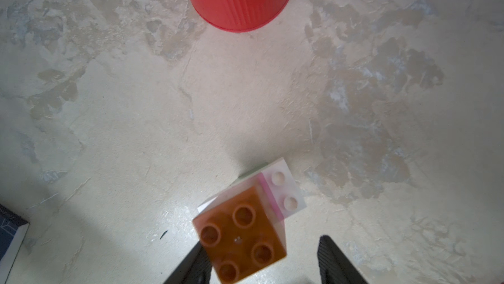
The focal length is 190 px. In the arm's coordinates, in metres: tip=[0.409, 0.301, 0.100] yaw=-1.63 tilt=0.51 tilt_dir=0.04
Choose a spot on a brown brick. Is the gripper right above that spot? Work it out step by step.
Brown brick: pixel (242, 244)
Spot straight below the gripper: (266, 249)
Error right in the image ≈ -0.010 m
Error up in the image ≈ 0.007 m
Image right, in the arm's axes = (cos(yaw), sin(yaw)) = (cos(-1.63), sin(-1.63)) = (-0.059, -0.998)
Image up, in the arm's axes = (-sin(yaw), cos(yaw)) = (0.998, -0.059)
Move = error right × image right + error up × image up = -0.010 × (-0.059, -0.998) + 0.007 × (0.998, -0.059) = (0.008, 0.010) m
New position = tip + move = (0.409, 0.301) + (0.008, 0.010) = (0.417, 0.311) m
Distance to move = √(0.008² + 0.010²) = 0.013 m
Lined up (within 0.02 m)? 0.013 < 0.02, so yes
